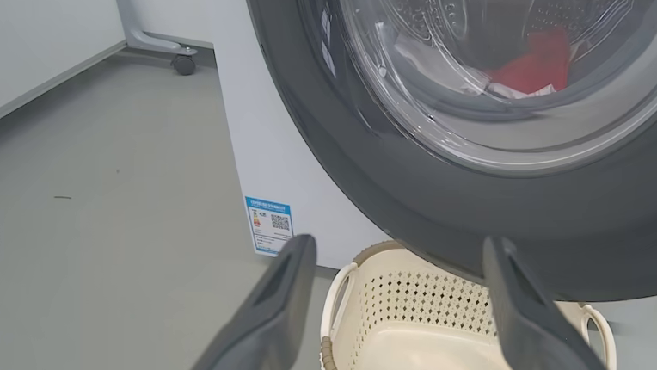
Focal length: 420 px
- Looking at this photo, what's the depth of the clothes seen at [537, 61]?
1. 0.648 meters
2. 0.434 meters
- 2. 0.434 meters
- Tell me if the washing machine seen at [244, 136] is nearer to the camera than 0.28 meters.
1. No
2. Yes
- 1. No
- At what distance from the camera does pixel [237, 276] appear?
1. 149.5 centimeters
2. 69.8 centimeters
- 2. 69.8 centimeters
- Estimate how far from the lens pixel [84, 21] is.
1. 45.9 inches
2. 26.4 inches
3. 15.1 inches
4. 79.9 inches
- 1. 45.9 inches
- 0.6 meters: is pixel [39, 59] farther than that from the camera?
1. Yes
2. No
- 1. Yes
